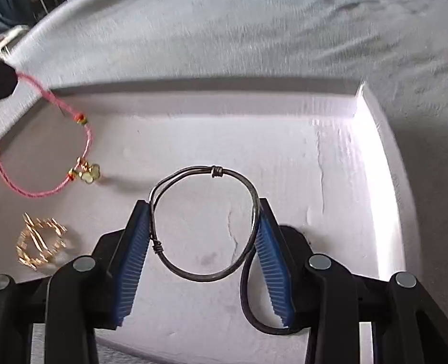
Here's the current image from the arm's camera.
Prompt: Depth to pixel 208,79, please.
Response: 21.5 centimetres from the camera.

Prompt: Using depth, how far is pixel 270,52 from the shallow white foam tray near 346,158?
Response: Around 18.2 centimetres.

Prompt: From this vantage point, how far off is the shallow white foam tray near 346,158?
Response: Roughly 19.0 centimetres.

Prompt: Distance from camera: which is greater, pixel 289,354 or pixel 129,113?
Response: The farther one is pixel 129,113.

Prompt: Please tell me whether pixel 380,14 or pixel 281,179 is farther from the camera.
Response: Pixel 380,14 is farther.

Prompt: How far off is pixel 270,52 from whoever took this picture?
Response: Roughly 31.2 centimetres from the viewpoint.

